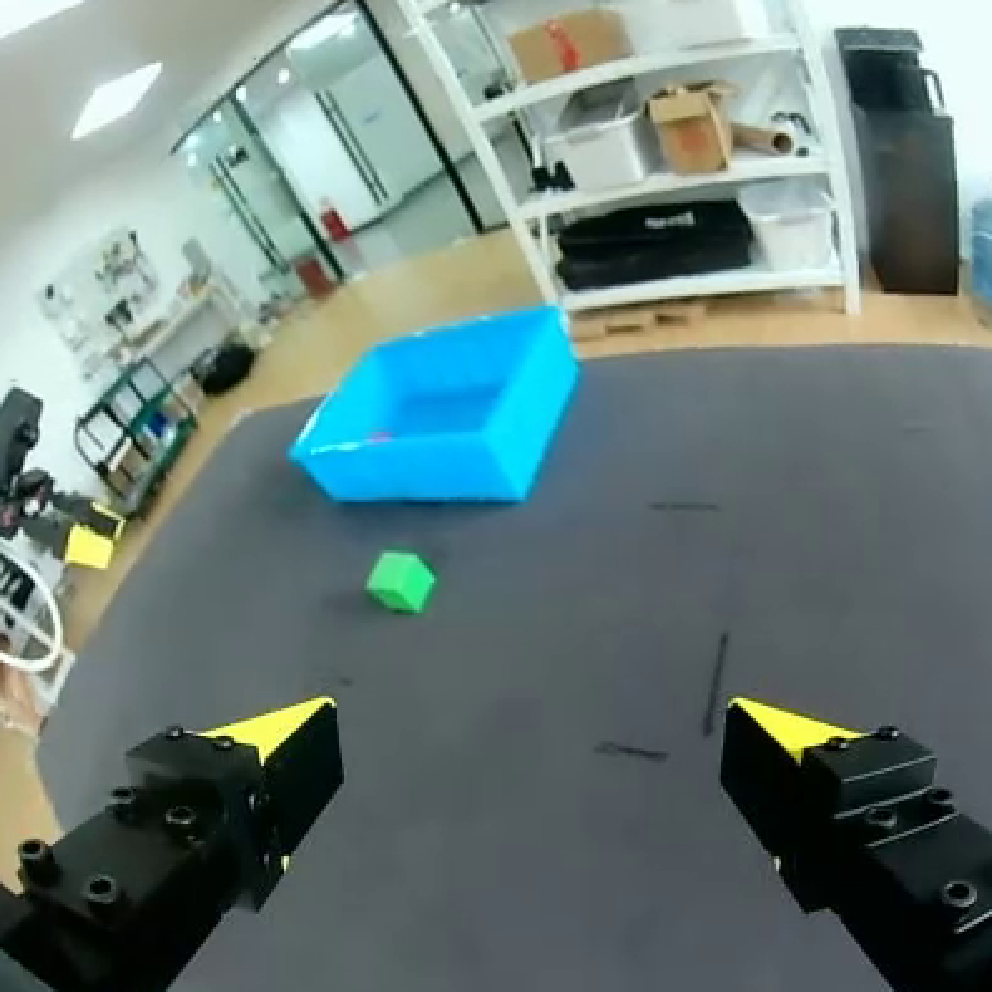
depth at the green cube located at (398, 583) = 35.2 centimeters
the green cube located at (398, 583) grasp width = 4.7 centimeters
